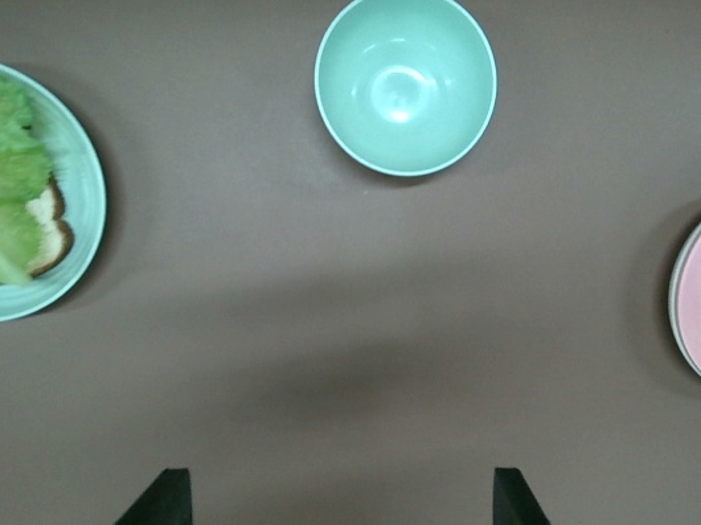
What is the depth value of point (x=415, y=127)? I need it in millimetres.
420 mm
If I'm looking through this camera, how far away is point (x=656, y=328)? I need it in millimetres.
460 mm
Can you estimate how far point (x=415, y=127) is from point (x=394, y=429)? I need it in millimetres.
264 mm
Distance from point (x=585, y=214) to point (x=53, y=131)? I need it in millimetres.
443 mm
